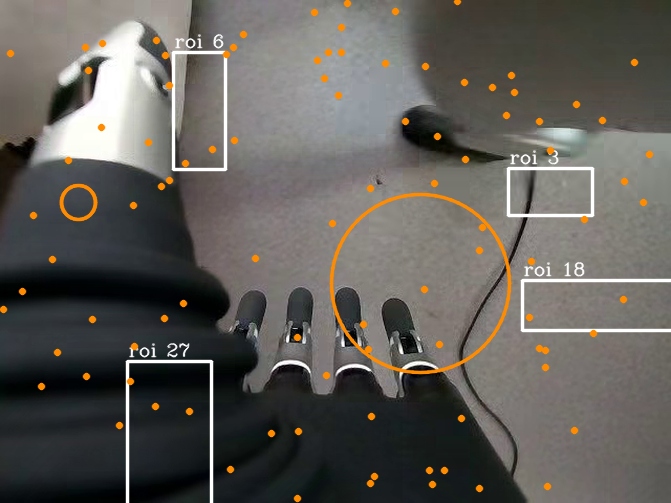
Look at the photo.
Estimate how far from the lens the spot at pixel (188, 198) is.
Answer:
Maybe 23.0in.
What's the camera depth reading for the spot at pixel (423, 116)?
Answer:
The depth is 20.7in.
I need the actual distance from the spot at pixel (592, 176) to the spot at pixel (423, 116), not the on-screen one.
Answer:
It comes to 11.0in.
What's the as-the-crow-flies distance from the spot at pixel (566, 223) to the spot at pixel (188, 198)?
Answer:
Estimated: 24.9in.
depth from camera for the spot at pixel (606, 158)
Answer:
Roughly 20.6in from the viewpoint.
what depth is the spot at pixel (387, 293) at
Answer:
23.0in, roughly.
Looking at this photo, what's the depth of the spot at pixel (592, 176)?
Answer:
It's roughly 20.8in from the lens.
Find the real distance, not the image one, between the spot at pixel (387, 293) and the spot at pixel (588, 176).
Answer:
Close to 14.3in.
